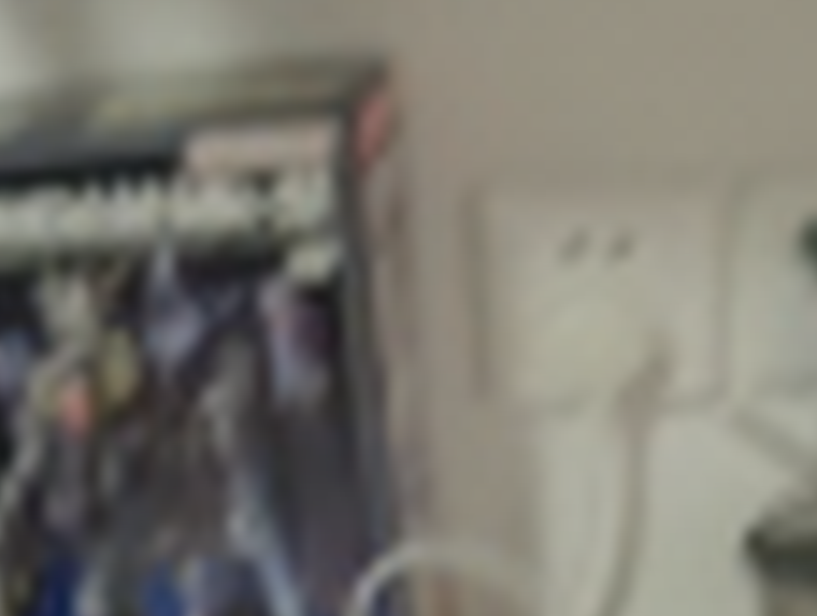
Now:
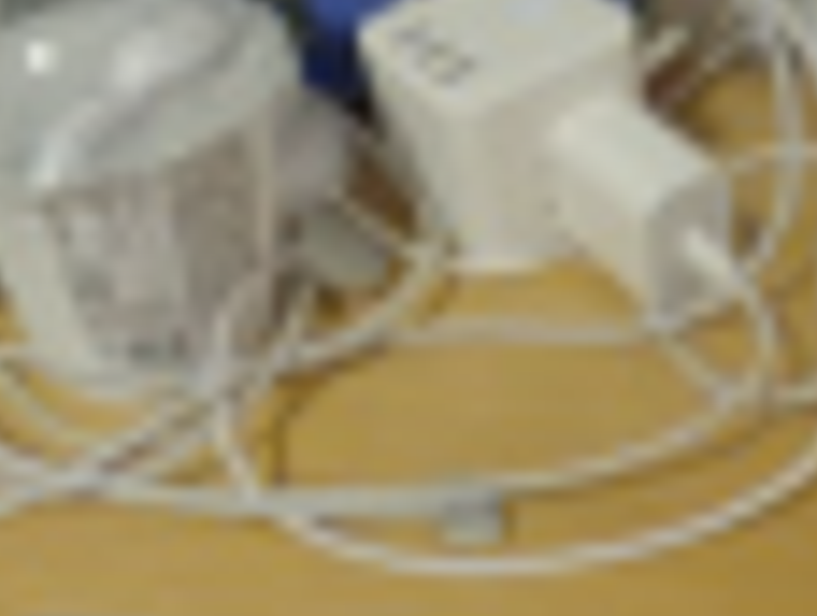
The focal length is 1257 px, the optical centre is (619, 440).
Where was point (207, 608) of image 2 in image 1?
out of view
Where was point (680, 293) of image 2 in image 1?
out of view
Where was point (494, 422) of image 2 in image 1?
out of view
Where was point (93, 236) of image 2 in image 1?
out of view
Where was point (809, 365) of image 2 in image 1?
out of view
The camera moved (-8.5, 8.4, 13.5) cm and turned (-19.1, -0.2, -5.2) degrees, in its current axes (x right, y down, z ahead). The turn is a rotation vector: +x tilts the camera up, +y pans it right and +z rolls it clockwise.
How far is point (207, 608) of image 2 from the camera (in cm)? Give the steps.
Match in image 1: out of view, so can't triangulate
Depth by eye ≈ 26.7 cm
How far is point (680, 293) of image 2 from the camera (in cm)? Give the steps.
Match in image 1: out of view, so can't triangulate
Depth by eye ≈ 32.4 cm
